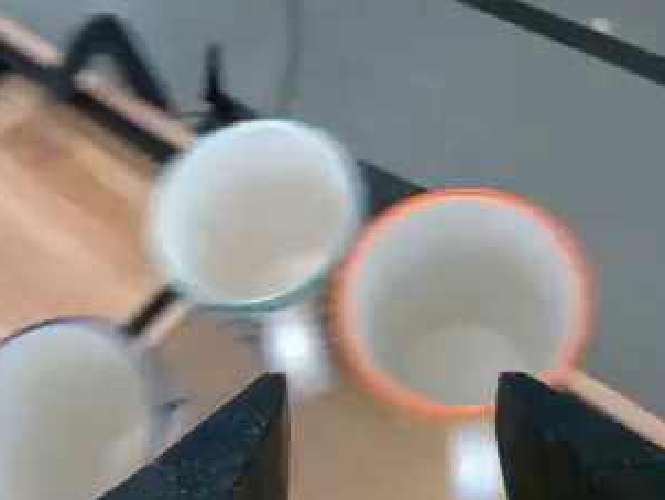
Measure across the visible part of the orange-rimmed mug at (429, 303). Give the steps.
Real size ≈ 8.6 cm
Edge pixels: (335, 303), (593, 303)
Apparent size = 593 − 335 = 258 px
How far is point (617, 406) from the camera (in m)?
0.455
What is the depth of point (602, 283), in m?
1.328
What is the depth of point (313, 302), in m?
0.266
